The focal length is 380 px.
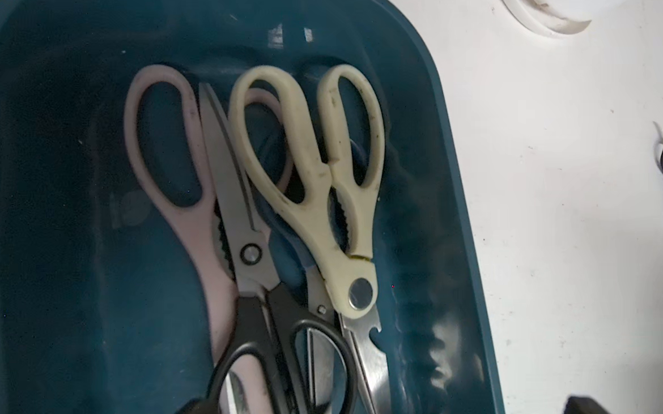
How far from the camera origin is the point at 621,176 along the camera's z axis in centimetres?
30.6

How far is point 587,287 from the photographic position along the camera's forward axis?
0.898 ft

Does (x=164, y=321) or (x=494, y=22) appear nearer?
(x=164, y=321)

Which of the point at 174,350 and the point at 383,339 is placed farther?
the point at 383,339

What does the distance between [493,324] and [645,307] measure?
17.0 cm

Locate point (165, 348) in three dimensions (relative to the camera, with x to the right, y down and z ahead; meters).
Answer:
(-0.071, 0.059, 0.185)

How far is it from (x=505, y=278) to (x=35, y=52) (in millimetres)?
262

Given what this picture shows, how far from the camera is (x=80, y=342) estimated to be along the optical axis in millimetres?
168

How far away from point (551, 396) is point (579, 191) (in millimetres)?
150

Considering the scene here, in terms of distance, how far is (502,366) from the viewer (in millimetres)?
240

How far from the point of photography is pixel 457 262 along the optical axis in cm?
17.1

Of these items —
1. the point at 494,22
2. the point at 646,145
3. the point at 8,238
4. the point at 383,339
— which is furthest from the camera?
the point at 646,145

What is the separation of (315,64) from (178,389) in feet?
0.53

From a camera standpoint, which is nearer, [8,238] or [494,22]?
[8,238]

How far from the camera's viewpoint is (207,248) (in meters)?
0.19

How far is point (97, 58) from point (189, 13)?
0.04 meters

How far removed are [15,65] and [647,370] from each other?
425 mm

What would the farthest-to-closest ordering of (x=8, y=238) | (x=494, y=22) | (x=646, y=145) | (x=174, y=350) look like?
(x=646, y=145) → (x=494, y=22) → (x=174, y=350) → (x=8, y=238)

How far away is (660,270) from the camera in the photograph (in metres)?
0.30

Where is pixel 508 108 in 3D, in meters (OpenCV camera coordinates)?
(0.136, -0.071, 0.274)

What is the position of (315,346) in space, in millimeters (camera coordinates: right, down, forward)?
(-6, 64, 194)

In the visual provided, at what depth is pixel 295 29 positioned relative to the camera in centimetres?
18.7

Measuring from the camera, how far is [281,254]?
20.0cm
